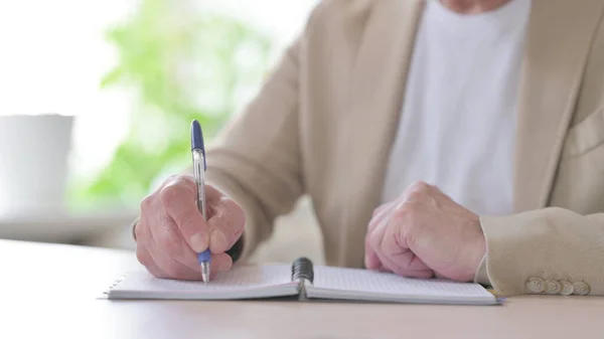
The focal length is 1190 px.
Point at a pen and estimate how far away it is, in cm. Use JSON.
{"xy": [201, 188], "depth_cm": 100.0}
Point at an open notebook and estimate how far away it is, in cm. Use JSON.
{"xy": [305, 285], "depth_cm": 92.6}
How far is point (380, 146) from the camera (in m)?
1.333
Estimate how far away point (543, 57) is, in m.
1.210
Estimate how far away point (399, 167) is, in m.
1.339
